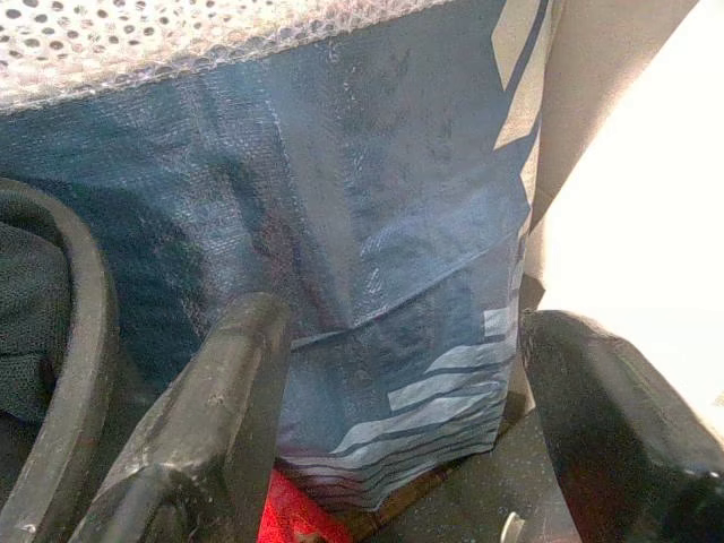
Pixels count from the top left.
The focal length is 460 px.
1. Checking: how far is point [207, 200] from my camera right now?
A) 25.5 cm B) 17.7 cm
A
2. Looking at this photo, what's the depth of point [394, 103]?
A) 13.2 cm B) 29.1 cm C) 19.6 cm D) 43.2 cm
B
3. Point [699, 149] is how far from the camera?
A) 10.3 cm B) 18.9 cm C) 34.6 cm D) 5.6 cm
C
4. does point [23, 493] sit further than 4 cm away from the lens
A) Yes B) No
A
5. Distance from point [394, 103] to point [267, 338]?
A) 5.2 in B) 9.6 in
B
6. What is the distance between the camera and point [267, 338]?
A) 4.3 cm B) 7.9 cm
B
